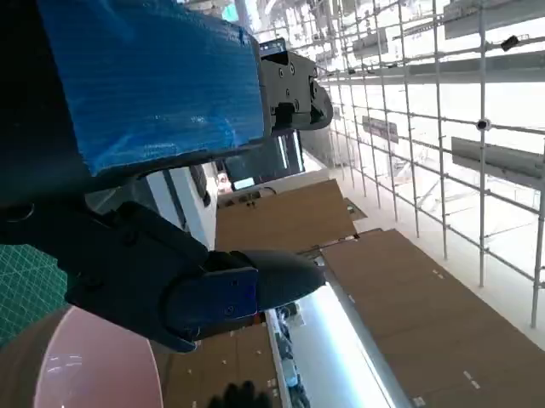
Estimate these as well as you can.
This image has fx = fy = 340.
How far into the scene is the spot at pixel (393, 348), counting from the camera? Use a full sentence. -> The spot at pixel (393, 348) is at a depth of 222 cm.
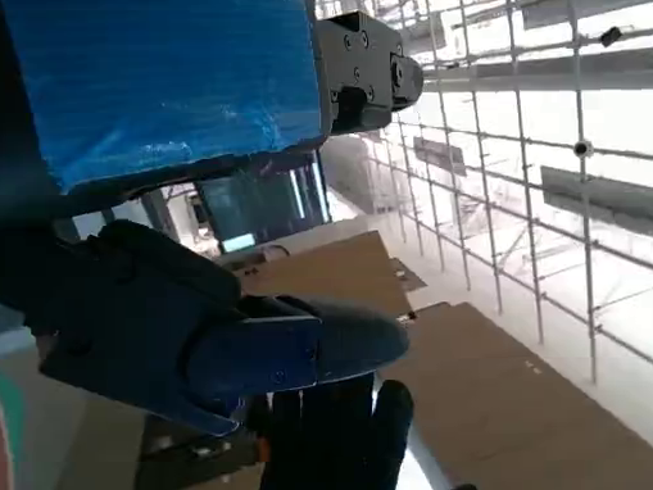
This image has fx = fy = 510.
How far into the scene is the spot at pixel (584, 3), counting from the camera? Use a full sentence. -> The spot at pixel (584, 3) is at a depth of 250 cm.
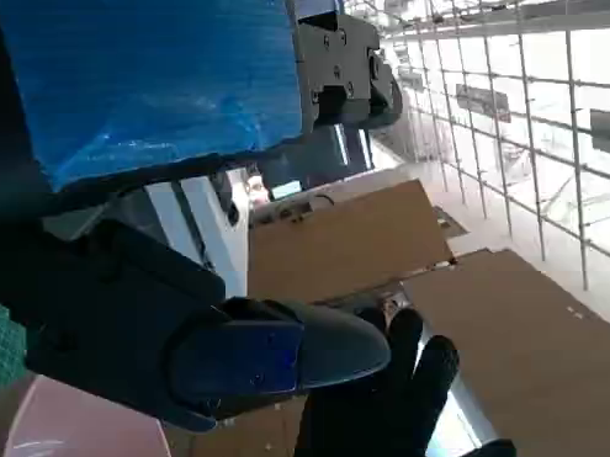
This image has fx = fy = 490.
How far into the scene is the spot at pixel (544, 237), counting from the camera? Use a full sentence. -> The spot at pixel (544, 237) is at a depth of 377 cm.
